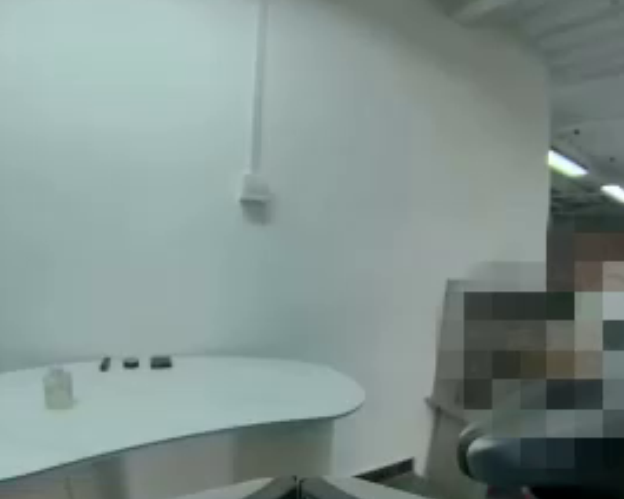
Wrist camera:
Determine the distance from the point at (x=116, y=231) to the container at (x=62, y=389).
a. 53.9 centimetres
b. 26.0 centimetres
a

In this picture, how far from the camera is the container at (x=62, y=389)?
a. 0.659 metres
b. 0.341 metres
a

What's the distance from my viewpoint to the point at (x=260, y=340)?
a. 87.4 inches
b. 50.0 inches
b

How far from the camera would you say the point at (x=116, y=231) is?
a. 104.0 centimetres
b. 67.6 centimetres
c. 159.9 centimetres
a

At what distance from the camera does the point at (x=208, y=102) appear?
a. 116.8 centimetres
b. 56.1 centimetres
a

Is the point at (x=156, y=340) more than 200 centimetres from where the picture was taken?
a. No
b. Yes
a

